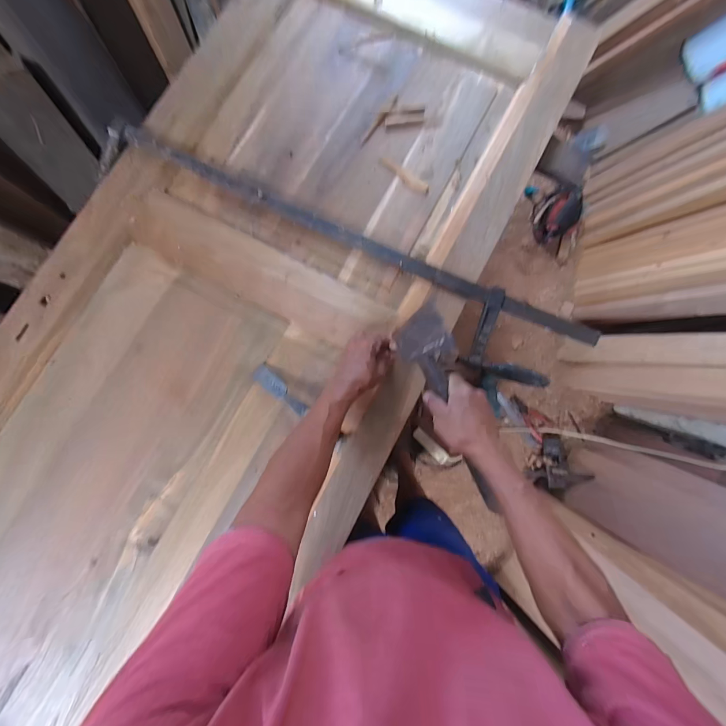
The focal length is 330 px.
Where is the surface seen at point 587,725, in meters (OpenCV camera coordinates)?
(0.140, 0.227, 0.205)

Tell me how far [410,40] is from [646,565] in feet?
4.632

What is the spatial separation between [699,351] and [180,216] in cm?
150.7

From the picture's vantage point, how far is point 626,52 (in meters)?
1.158

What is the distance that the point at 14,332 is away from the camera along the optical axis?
0.648 meters

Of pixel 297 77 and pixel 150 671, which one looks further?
pixel 297 77

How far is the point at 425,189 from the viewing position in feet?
2.275

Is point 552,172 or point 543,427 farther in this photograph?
point 543,427

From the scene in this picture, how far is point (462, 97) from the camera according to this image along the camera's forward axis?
28.48 inches

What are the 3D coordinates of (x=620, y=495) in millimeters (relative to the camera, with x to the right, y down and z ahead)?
(941, 485, 1200)

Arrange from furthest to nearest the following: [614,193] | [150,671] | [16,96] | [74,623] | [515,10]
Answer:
1. [614,193]
2. [515,10]
3. [16,96]
4. [74,623]
5. [150,671]

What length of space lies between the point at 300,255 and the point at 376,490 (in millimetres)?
967

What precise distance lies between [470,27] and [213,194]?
0.704m

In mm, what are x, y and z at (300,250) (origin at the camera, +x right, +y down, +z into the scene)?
(-131, -234, 684)

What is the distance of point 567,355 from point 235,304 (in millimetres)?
1350

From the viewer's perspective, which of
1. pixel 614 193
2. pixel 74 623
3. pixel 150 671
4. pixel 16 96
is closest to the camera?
pixel 150 671

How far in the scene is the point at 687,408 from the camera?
116.5 cm

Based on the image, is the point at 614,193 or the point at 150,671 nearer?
the point at 150,671

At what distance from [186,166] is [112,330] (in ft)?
1.205

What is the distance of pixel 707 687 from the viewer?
67.9 centimetres

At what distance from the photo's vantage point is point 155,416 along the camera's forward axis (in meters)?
0.624

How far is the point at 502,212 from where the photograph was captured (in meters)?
0.685

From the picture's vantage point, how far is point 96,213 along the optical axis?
70.7cm
